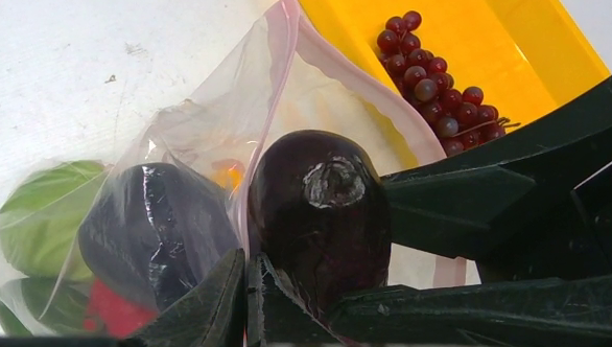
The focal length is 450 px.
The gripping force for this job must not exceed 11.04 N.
1. How much distance separates the camera from the spot at column 521, row 231 in cm?
18.9
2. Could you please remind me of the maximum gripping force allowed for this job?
The maximum gripping force allowed is 11.04 N.
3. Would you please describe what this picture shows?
A dark gripper is at a clear plastic bag with a pink edge, with a dark purple eggplant between its fingers, other produce-like items seen through the bag, and a bunch of red grapes in a yellow tray on a white surface.
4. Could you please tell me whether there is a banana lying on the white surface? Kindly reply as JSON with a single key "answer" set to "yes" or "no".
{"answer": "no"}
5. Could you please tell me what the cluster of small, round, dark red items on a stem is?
A bunch of grapes
6. Tell me the distance between the spot at column 154, row 275 and the purple eggplant at column 148, row 228. Measure in cm.
2.1
7. Depth reading at the purple eggplant at column 148, row 228 in cm?
19.9
8. How far away does the spot at column 518, row 198 sit from the point where this was shot in cm?
17.5
